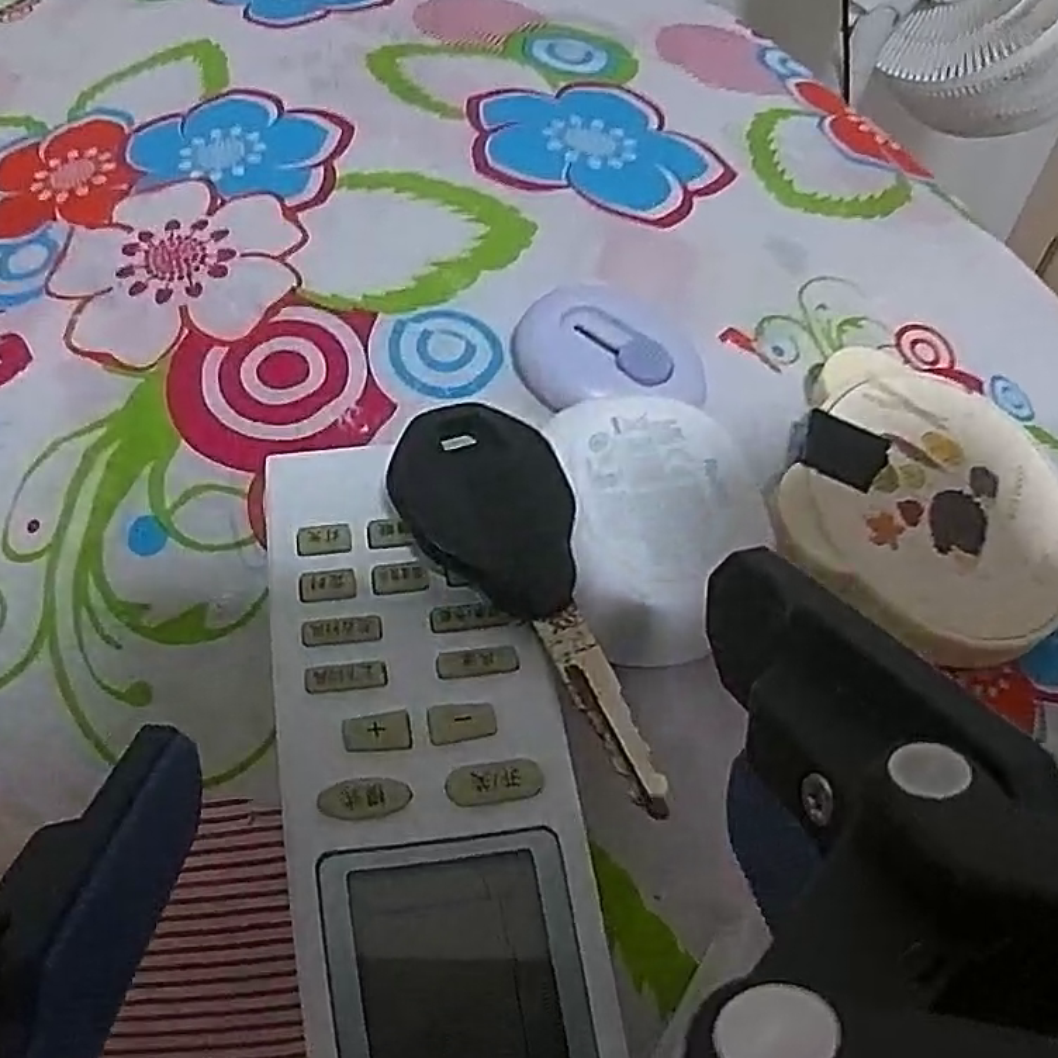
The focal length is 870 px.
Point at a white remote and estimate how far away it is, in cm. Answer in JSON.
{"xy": [462, 1016], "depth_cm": 10.3}
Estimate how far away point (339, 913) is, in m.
0.110
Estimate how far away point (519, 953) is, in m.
0.108
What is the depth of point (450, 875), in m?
0.114
